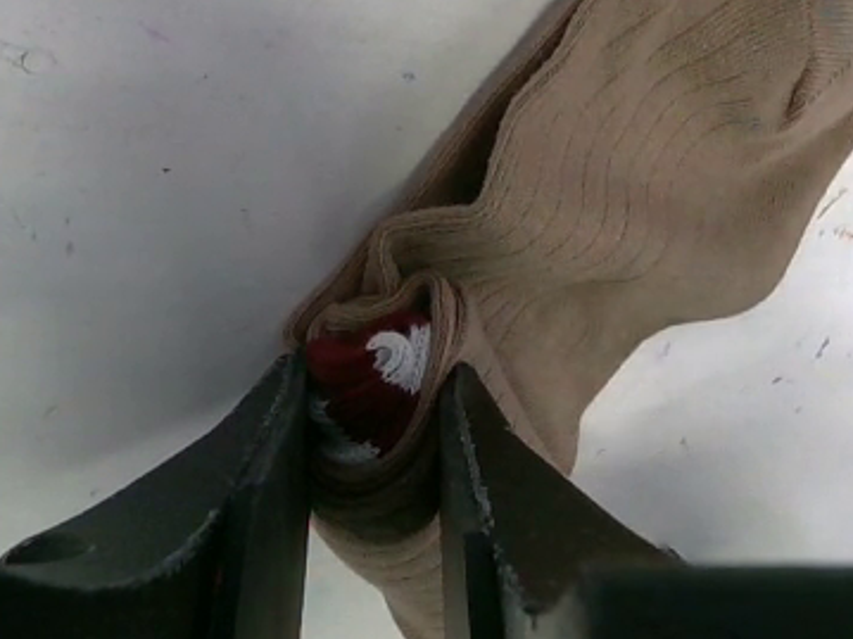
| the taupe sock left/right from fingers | Right: 0.042 m |
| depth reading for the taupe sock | 0.162 m |
